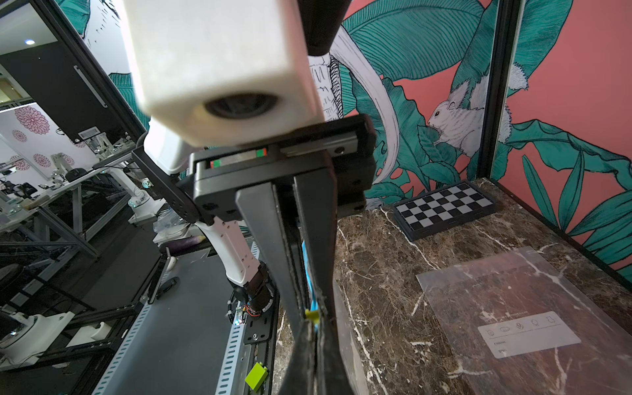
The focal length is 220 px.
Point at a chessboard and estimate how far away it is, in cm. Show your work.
Position in the image: (457, 203)
Edges: (398, 224), (483, 194)
Size in pixels = √((483 - 398)² + (224 - 194)²) = 90 px
Real size ≈ 25.0 cm
Distance = focal length · real size / size in pixels = 220 · 25.0 / 90 = 61.1 cm
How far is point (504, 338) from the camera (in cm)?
41.1
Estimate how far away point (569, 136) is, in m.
0.480
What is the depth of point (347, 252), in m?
0.667
